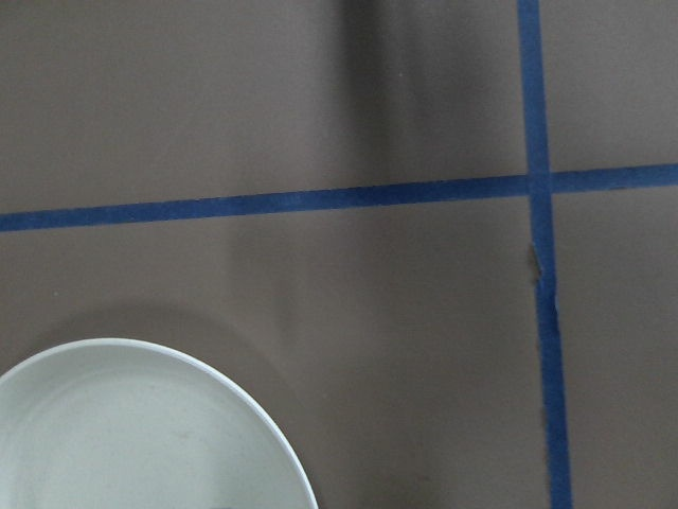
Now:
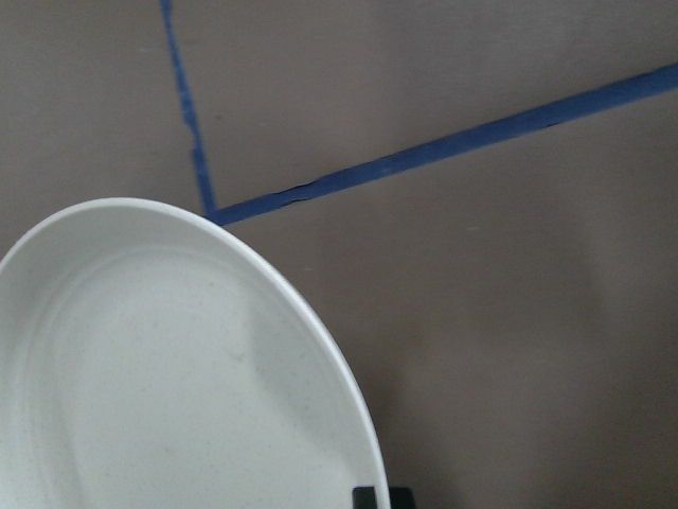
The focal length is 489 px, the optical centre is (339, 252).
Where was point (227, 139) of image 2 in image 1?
out of view
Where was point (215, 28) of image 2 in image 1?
out of view
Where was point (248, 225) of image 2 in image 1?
out of view
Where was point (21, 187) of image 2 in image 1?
out of view
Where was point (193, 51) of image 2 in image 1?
out of view
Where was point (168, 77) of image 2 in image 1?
out of view
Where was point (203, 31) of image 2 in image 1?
out of view
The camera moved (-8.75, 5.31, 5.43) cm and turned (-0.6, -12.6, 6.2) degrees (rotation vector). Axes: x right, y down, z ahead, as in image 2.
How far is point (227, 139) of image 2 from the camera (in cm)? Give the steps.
Same point in image 1: out of view, so can't triangulate
Estimated depth ≈ 26.4 cm
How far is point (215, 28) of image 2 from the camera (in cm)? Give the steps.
Same point in image 1: out of view, so can't triangulate
Estimated depth ≈ 26.4 cm
